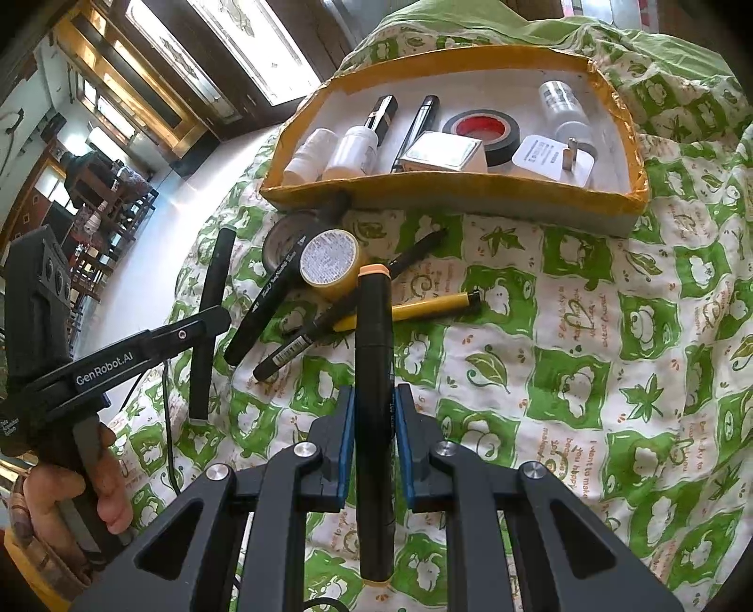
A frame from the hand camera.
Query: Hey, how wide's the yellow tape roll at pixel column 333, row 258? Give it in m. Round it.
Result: Probably around 0.04 metres.
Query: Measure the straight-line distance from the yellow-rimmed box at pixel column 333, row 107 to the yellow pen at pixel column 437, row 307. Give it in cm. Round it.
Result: 28 centimetres or so.
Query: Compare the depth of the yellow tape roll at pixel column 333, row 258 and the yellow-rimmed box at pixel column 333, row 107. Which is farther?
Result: The yellow-rimmed box is deeper.
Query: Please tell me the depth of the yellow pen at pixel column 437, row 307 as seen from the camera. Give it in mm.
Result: 154 millimetres.
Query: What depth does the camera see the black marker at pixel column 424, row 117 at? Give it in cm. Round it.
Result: 21 centimetres.
